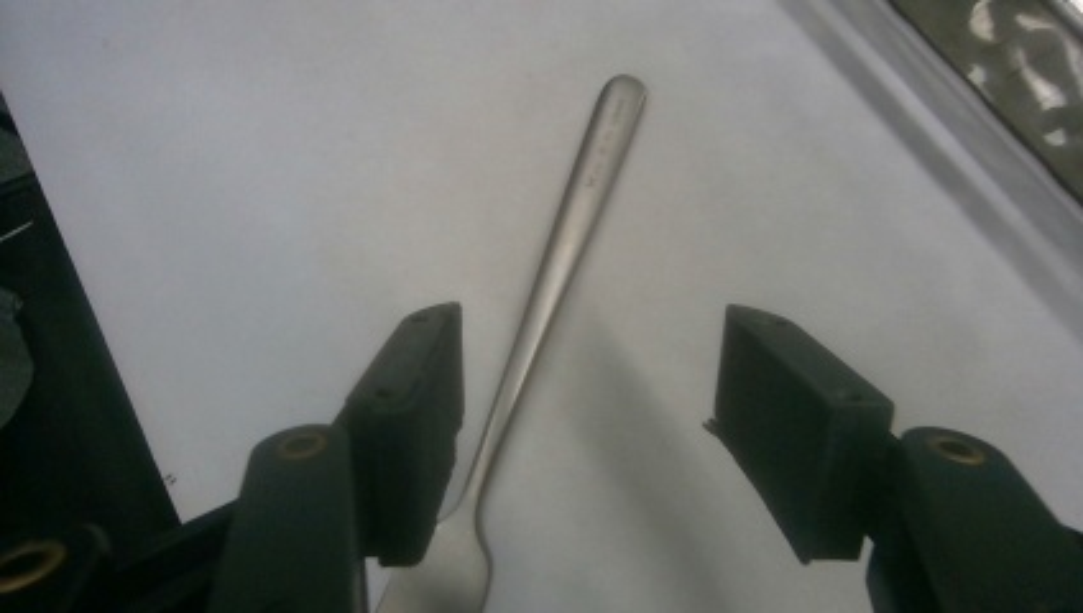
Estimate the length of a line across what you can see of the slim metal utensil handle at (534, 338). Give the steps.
Actual size ~ 12.9 cm
Edge pixels: (472, 509), (630, 77)
Size in the image = sqrt((630 - 472)**2 + (509 - 77)**2) = 460 px
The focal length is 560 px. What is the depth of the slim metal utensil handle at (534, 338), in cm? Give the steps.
Depth = focal length * actual size / size in the image = 560 * 12.9 / 460 = 15.7 cm
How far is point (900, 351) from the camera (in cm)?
14.4
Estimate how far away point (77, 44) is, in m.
0.178
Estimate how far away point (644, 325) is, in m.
0.149
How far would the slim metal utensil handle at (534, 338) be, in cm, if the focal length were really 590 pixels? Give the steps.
Depth = focal length * actual size / size in the image = 590 * 12.9 / 460 = 16.5 cm
